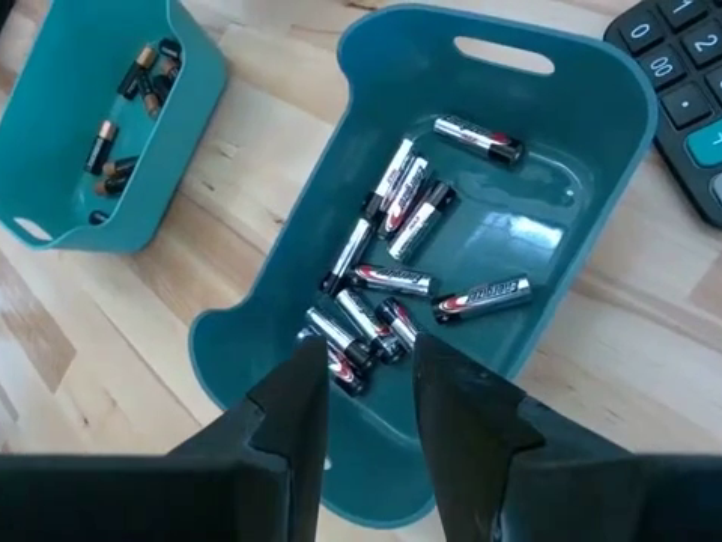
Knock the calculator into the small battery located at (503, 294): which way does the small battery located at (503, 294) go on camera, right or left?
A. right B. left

B.

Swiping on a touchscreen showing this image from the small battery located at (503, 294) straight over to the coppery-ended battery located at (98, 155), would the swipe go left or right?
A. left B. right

A.

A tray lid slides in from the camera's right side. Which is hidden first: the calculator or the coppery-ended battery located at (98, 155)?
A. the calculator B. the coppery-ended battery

A.

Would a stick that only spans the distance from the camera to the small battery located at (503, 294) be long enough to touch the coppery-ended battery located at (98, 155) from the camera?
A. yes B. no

B.

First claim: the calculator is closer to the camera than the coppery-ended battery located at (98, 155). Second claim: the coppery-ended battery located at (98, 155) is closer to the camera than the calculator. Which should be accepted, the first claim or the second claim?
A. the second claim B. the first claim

B.

